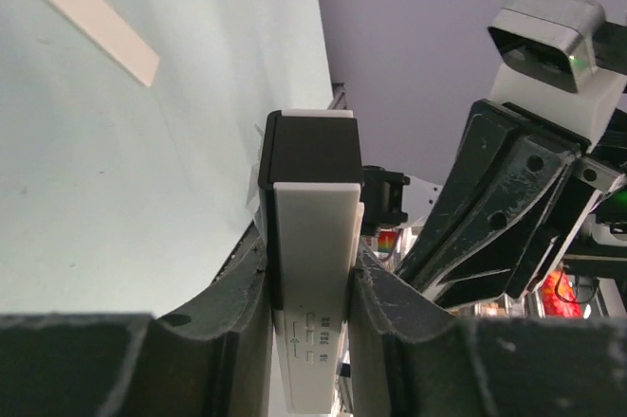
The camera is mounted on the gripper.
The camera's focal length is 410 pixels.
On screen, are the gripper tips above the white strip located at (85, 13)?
No.

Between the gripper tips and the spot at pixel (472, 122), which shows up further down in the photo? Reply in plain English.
The gripper tips are further down in the photo.

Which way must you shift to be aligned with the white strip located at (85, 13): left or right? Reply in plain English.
Compared with the jaws, the white strip located at (85, 13) is off to the left.

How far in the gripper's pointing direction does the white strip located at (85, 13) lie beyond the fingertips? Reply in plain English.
The forward offset of the white strip located at (85, 13) from the gripper's fingertips along the tool axis is 16.5 centimetres.

